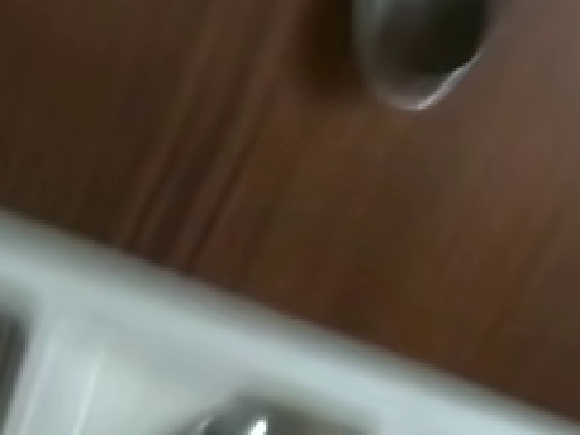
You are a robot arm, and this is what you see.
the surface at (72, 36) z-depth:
25.2 centimeters
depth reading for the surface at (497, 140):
26.2 centimeters
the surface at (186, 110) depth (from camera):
25.8 centimeters
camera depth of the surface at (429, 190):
26.6 centimeters
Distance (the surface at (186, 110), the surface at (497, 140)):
9.8 centimeters
